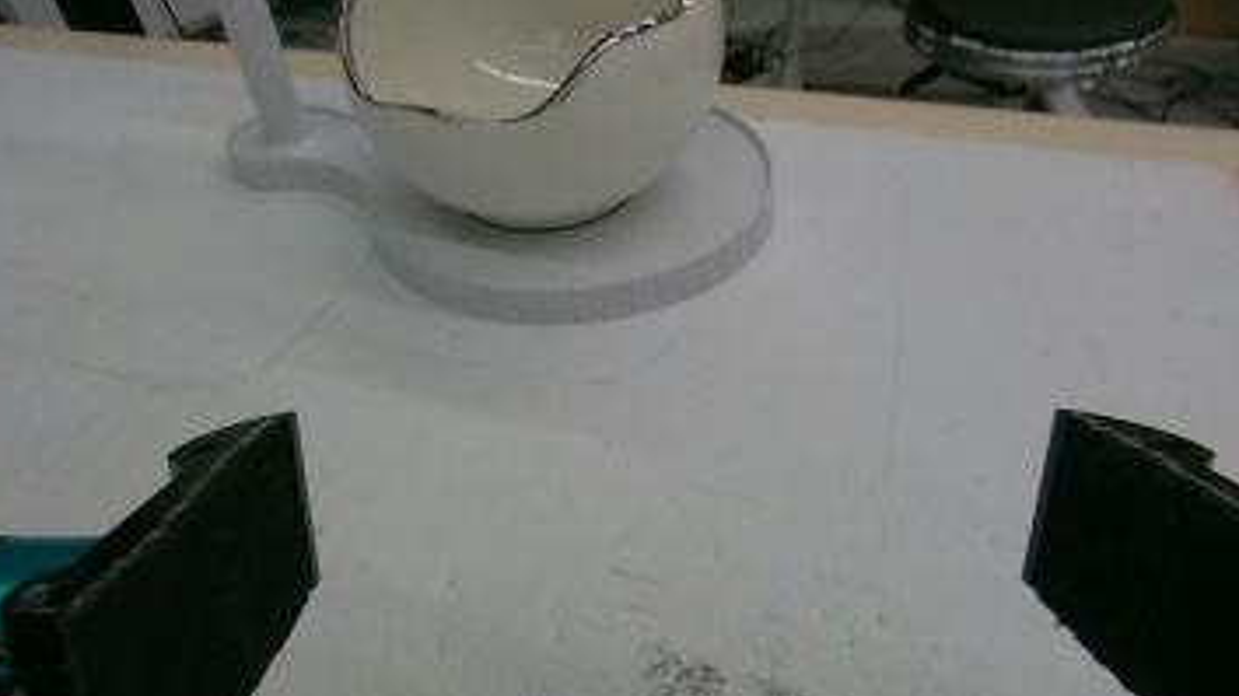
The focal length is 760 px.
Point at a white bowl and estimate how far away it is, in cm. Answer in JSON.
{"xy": [547, 141], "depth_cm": 22.9}
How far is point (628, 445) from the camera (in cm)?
22.8
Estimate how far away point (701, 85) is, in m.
0.25
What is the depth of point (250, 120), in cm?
36.9
